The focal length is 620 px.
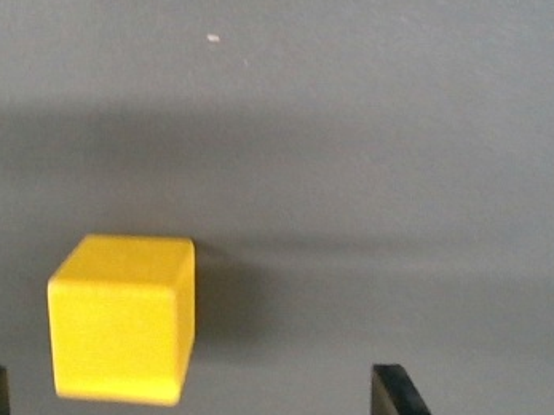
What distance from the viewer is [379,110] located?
253 mm

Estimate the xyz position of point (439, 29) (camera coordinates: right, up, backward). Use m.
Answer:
(0.063, 0.070, -0.243)

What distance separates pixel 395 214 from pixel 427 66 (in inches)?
2.47

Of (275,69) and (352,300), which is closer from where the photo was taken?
(275,69)

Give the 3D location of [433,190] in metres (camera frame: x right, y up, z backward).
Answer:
(0.064, 0.007, -0.264)

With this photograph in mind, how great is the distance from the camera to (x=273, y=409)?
0.30 m

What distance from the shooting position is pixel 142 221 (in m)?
0.27

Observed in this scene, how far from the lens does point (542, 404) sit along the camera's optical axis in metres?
0.29

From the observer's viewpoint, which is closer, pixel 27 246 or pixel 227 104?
pixel 227 104

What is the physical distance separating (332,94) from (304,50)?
0.85 inches

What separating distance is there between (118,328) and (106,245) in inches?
1.82

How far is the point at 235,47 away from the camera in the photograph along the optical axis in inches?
9.66

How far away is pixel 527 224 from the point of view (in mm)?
268

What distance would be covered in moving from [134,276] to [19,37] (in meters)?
0.11

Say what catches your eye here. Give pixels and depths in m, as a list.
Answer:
- block (123, 316): 0.224 m

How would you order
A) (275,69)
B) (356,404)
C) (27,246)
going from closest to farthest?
(275,69) → (27,246) → (356,404)

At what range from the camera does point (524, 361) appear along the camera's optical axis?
28.8 cm

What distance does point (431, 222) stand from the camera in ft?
0.88
